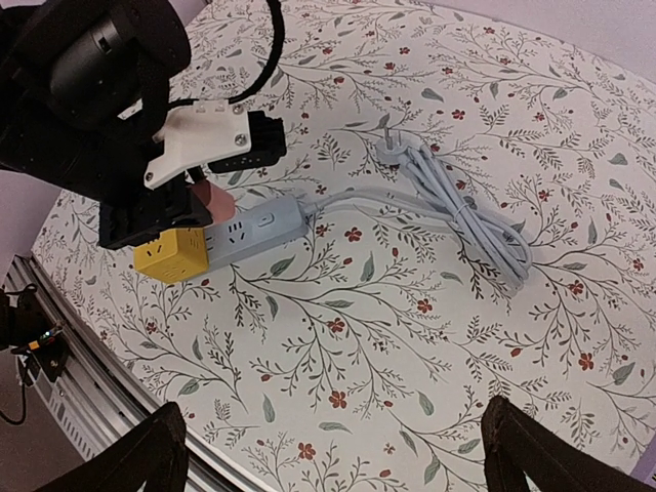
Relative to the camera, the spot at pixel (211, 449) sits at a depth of 13 inches.
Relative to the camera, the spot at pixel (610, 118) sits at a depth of 13 inches.
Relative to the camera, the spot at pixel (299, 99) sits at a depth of 18 inches.
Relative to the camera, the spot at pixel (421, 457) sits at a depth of 11 inches.
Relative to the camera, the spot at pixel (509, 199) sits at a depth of 13 inches.
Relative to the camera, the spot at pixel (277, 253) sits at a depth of 15 inches.
